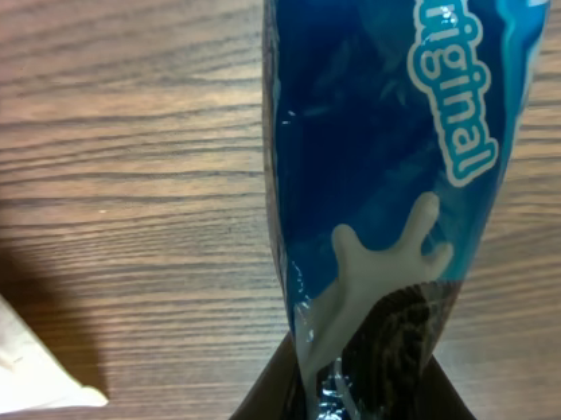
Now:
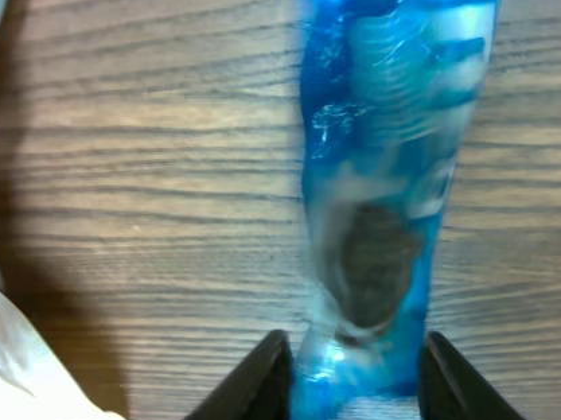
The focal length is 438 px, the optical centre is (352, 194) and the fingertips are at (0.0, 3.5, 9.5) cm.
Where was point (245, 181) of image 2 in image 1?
[199, 159]
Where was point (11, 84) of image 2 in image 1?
out of view
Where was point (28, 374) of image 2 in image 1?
[7, 351]
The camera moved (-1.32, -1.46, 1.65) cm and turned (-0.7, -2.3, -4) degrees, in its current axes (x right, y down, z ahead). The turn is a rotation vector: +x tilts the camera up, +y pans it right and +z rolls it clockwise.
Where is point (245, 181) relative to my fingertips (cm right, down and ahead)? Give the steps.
In image 1: (199, 159)
Lens distortion: small
With the camera's turn undone = (199, 159) rotated by (0.7, 2.3, 4) degrees = (221, 144)
Parallax in y = 144 − 181 = -37 px
Pixels from centre = 144 − 194 = -50 px
Depth = (focal length × move down − pixels from centre × move ahead) / parallax = (438 × (-1.46) − (-50) × 1.65) / (-37) = (-639.48 − (-82.5)) / (-37) = -556.98 / (-37) = 15.1 cm
Right of the camera = (x − centre x) × depth / focal length = (245 − 352) × 15.1 / 438 = -3.7 cm
Down from the camera = (y − centre y) × depth / focal length = (181 − 194) × 15.1 / 438 = -0.4 cm
Offset = (right, down, depth) − fingertips = (-3.7, -0.4, 15.1) − (0.0, 3.5, 9.5) = (-3.7, -3.9, 5.6) cm
Would closing now pinch that exact spot? no
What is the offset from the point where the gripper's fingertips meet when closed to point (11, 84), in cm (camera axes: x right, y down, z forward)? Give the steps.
In image 1: out of view, so can't triangulate
Estimated depth ≈ 15.2 cm
Right of the camera ≈ -12.0 cm
Down from the camera ≈ -3.9 cm
Offset = (right, down, depth) − fingertips = (-12.0, -3.9, 15.2) − (0.0, 3.5, 9.5) = (-12.0, -7.4, 5.7) cm
Would closing now pinch that exact spot? no
